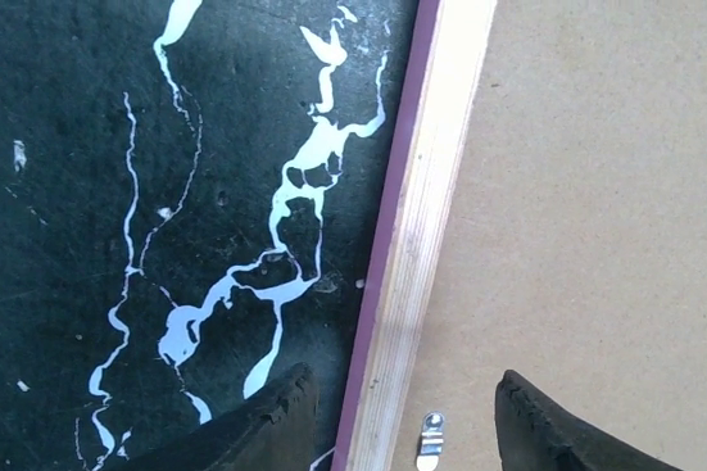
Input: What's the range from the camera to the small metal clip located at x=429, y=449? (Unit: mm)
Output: 204
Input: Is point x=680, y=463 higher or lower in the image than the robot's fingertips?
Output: lower
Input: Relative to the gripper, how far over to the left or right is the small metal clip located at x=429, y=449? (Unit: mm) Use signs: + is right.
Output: 8
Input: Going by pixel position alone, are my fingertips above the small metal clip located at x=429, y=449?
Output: yes
